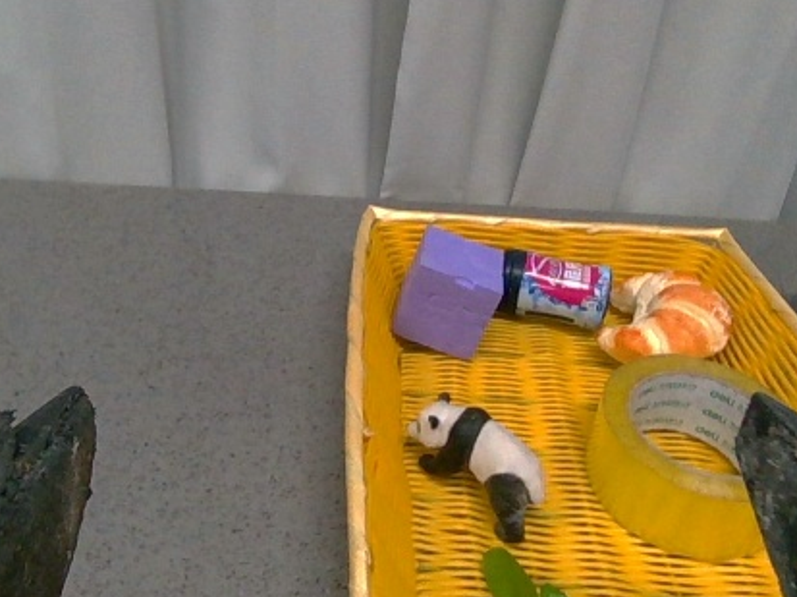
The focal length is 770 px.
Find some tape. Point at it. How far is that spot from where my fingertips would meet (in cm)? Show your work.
Where the fingertips would meet: pixel (416, 417), depth: about 10.2 cm
Tape: pixel (689, 511), depth: about 39.2 cm
Forward = object depth - fingertip depth = 39.2 - 10.2 = 29.0 cm
Right of the fingertips: about 17.0 cm
Down from the fingertips: about 10.1 cm
Straight-line distance = sqrt(forward^2 + right^2 + down^2) = sqrt(29.0^2 + 17.0^2 + 10.1^2) = 35.1 cm
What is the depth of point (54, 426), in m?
0.09
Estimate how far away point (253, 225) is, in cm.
68.8
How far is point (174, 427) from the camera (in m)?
0.48
